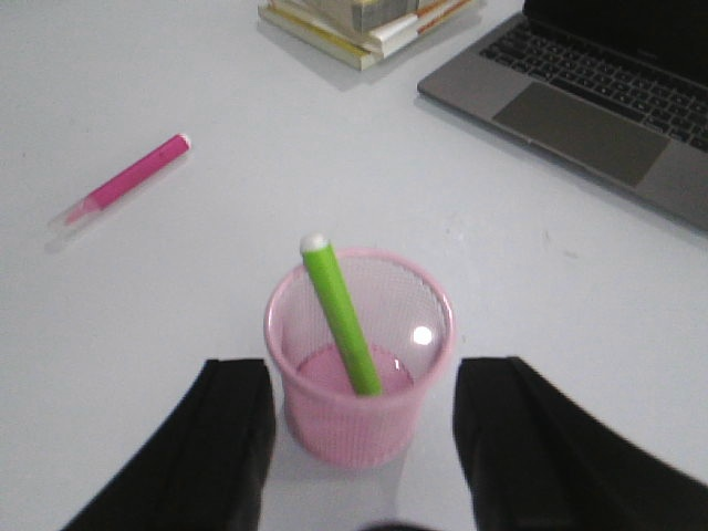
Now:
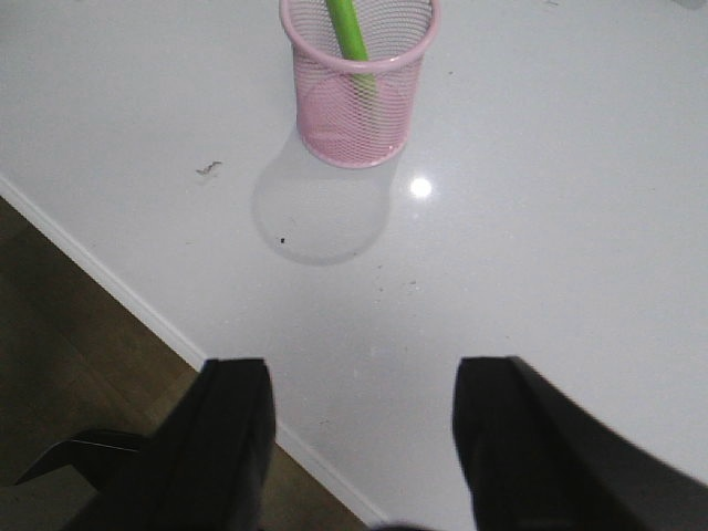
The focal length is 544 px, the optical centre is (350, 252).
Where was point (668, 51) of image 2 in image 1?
out of view
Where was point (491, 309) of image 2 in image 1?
out of view
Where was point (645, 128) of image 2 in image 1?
[704, 418]
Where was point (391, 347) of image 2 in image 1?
out of view
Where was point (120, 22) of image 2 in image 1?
[94, 282]
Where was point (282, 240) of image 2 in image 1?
out of view
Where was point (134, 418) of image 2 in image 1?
out of view
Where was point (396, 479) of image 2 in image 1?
out of view
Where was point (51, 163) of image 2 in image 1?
out of view
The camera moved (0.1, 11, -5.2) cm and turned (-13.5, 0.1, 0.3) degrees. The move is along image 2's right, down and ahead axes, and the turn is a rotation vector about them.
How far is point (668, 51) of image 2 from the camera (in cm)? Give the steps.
Match in image 1: out of view, so can't triangulate
Estimated depth ≈ 43.8 cm
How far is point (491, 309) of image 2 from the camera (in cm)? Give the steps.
Match in image 1: out of view, so can't triangulate
Estimated depth ≈ 33.8 cm
